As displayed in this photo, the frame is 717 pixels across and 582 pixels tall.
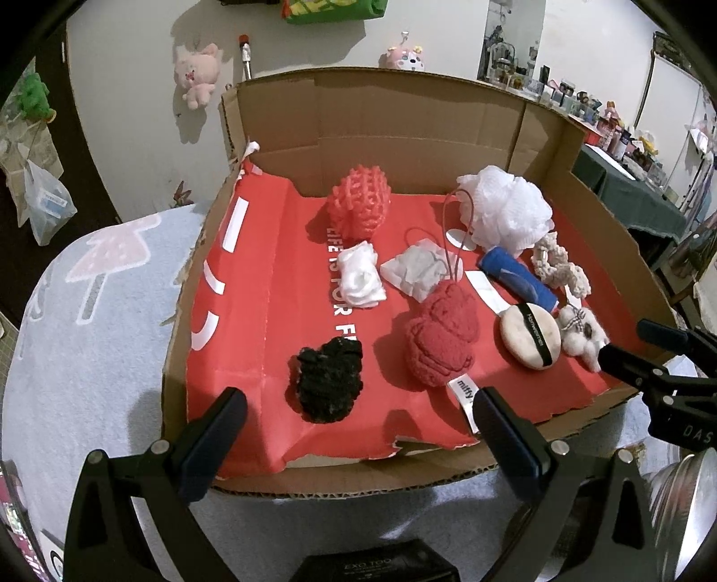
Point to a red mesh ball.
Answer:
(360, 208)

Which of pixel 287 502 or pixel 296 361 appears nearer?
pixel 287 502

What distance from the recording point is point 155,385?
0.151 m

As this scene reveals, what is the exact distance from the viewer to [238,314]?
15.7cm

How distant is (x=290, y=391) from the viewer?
0.151m

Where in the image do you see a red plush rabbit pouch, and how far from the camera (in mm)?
(441, 340), 142 mm

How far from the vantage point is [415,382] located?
0.161 metres

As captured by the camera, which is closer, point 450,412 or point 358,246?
point 450,412

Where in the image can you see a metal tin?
[685, 493]

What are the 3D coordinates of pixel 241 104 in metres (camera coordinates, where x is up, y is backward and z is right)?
(0.180, -0.173, -0.102)

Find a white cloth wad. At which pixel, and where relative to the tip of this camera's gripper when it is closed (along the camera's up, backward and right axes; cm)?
(360, 273), offset (6.0, -5.3, 0.1)

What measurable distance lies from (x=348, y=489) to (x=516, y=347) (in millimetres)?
139

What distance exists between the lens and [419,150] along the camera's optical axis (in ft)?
0.778

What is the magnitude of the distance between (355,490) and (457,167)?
29.8 centimetres

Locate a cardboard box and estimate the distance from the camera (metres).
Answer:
(403, 116), 0.206 metres

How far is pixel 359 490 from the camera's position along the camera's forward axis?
95mm

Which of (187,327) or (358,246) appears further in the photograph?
(358,246)

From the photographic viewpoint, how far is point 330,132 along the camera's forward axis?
213 mm

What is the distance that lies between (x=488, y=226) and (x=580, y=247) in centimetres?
13.4

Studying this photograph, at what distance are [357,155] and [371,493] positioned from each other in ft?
0.874

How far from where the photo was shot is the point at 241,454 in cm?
11.4

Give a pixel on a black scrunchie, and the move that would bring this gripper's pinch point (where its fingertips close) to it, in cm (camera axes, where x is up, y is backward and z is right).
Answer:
[329,380], offset (0.0, -0.1, -1.5)

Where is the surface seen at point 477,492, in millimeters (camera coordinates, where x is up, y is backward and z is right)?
(-107, -125, 69)
